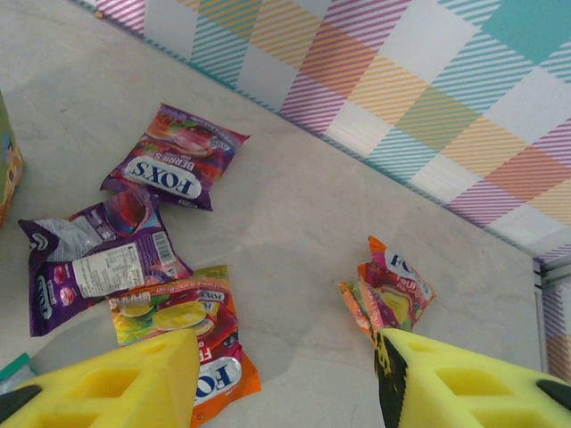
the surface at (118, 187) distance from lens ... 16.6 in
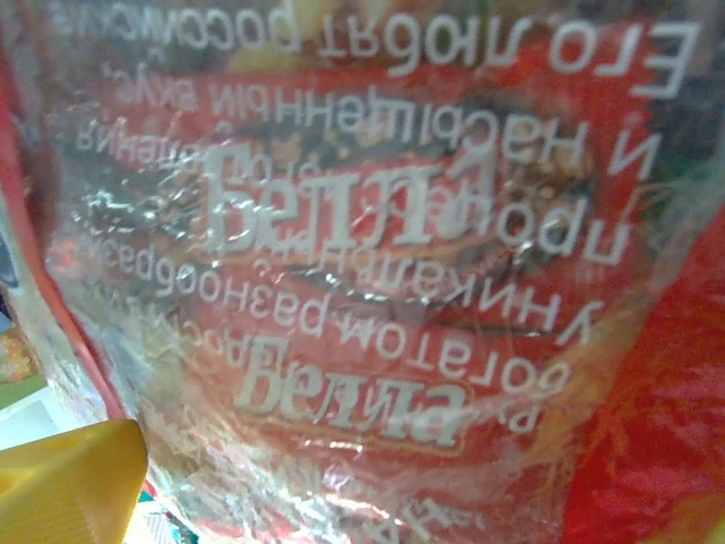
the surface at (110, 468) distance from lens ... 3.2 in
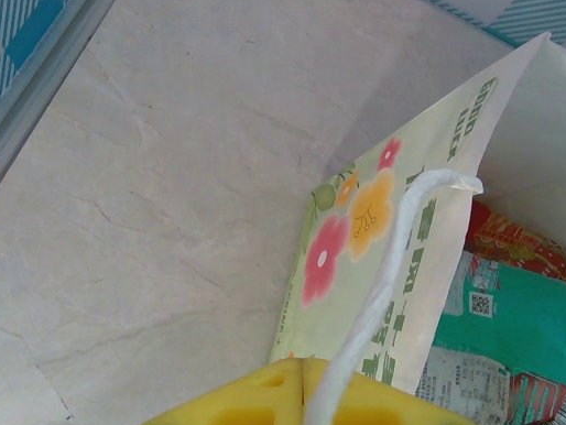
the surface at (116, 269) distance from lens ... 14.1 in
